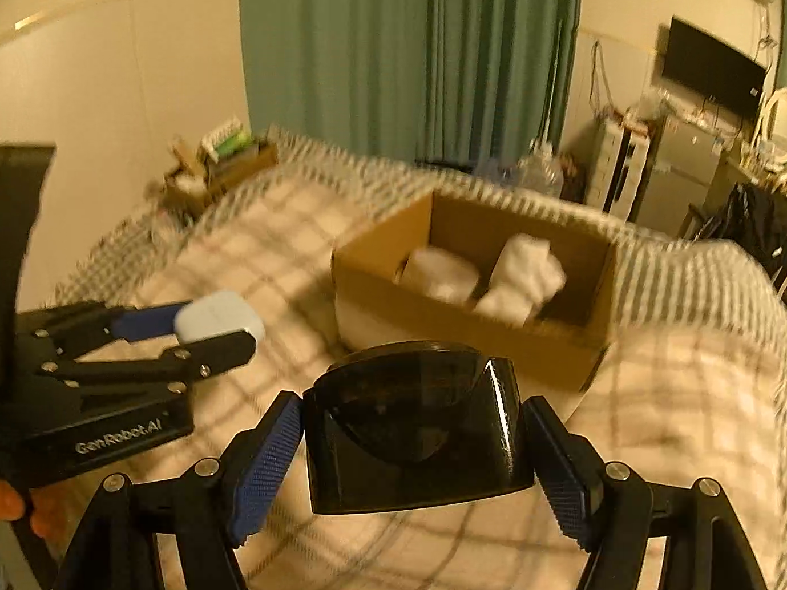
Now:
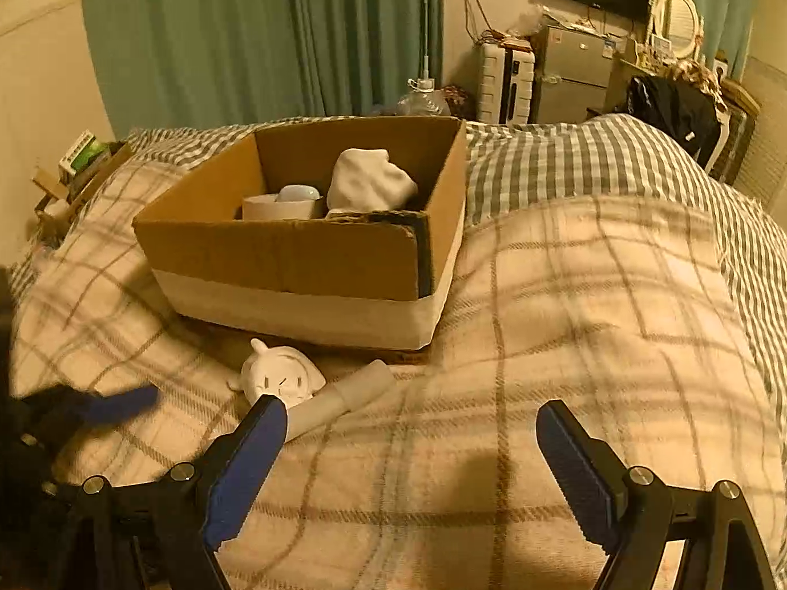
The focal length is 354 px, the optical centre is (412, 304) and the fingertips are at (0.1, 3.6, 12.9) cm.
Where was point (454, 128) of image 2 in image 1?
[606, 242]
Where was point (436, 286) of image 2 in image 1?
[587, 386]
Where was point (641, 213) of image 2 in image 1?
[728, 347]
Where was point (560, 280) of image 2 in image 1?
[661, 394]
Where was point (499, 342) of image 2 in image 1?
[613, 435]
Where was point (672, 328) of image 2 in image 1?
[730, 446]
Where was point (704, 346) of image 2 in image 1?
[748, 463]
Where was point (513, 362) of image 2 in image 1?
[622, 452]
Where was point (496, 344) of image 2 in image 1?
[611, 436]
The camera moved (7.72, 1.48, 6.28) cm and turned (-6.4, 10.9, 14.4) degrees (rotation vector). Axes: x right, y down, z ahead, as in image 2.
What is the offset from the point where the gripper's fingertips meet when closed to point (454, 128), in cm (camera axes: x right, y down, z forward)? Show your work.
Match in image 1: (606, 242)
Lens distortion: too large to triangulate
Depth ~ 28.4 cm
Right of the camera ~ 3.7 cm
Down from the camera ~ -15.6 cm
From the fingertips = (right, down, depth) - fingertips = (3.7, -15.6, 28.4) - (0.1, 3.6, 12.9) = (3.6, -19.2, 15.5) cm
Between the fingers? no
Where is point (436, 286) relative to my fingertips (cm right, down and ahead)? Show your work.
Match in image 1: (587, 386)
Lens distortion: too large to triangulate
Depth ~ 19.4 cm
Right of the camera = (x - centre x) * depth / focal length = (436 - 412) * 19.4 / 354 = 1.3 cm
Down from the camera = (y - centre y) * depth / focal length = (286 - 304) * 19.4 / 354 = -1.0 cm
From the fingertips = (right, down, depth) - fingertips = (1.3, -1.0, 19.4) - (0.1, 3.6, 12.9) = (1.2, -4.6, 6.5) cm
Between the fingers? no
